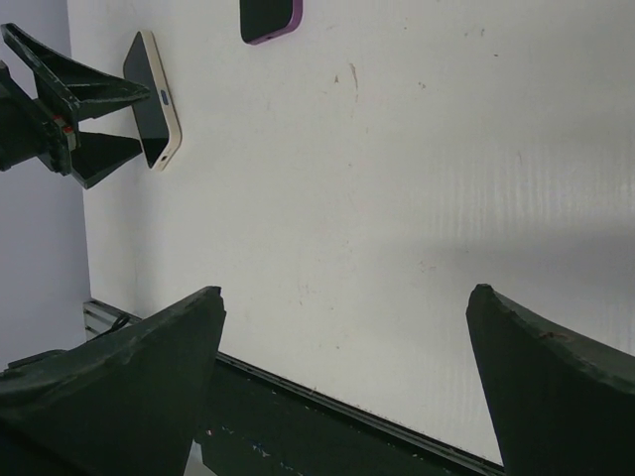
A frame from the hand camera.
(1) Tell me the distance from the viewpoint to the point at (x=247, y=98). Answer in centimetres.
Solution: 37.1 cm
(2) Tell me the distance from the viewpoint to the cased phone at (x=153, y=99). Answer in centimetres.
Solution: 48.2 cm
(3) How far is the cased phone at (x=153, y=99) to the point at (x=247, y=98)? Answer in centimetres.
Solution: 16.6 cm
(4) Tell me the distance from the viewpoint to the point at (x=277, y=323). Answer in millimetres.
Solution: 364 mm
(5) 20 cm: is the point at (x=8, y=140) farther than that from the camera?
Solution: yes
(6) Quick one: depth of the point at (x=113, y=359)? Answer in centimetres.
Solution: 8.6 cm
